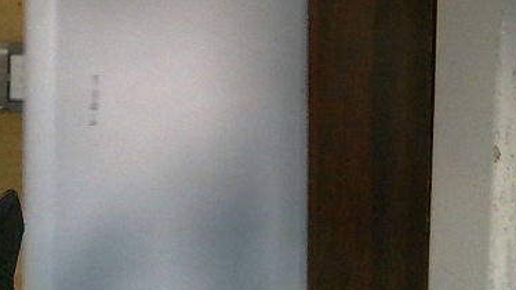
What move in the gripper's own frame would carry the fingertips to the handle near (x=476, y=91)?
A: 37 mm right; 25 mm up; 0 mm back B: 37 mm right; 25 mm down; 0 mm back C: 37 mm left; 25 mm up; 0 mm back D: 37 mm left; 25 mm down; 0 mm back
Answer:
A
